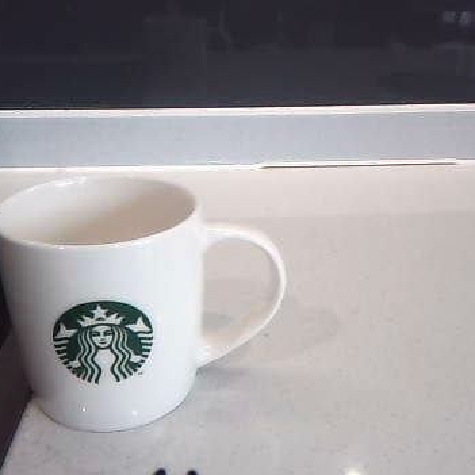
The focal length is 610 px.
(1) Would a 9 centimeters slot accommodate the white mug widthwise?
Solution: no
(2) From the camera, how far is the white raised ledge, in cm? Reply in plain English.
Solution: It's 58.1 centimeters away.
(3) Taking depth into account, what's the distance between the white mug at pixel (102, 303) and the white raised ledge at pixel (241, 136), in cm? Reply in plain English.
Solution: Best guess: 37.2 centimeters.
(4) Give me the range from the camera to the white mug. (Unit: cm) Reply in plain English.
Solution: That's 23.8 centimeters.
